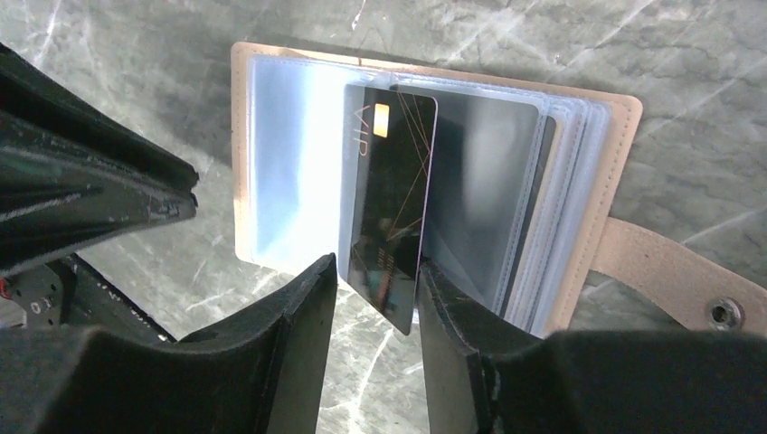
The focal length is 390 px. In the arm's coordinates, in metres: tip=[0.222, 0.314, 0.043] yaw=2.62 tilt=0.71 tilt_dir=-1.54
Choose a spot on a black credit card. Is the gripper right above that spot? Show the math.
Black credit card: pixel (392, 122)
Where the gripper would land: (382, 258)
Gap right in the image ≈ 0.005 m
Gap up in the image ≈ 0.052 m
Image right, in the arm's axes = (cos(yaw), sin(yaw)) = (cos(2.62), sin(2.62)) = (-0.867, 0.498)
Image up, in the arm's axes = (-sin(yaw), cos(yaw)) = (-0.498, -0.867)
Move = gap right × image right + gap up × image up = 0.005 × (-0.867, 0.498) + 0.052 × (-0.498, -0.867) = (-0.030, -0.043) m
New position = tip + move = (0.222, 0.314) + (-0.030, -0.043) = (0.192, 0.271) m
Length of the move = √((-0.030)² + (-0.043)²) = 0.052 m
Lined up (within 0.02 m)? 0.052 ≥ 0.02, so no
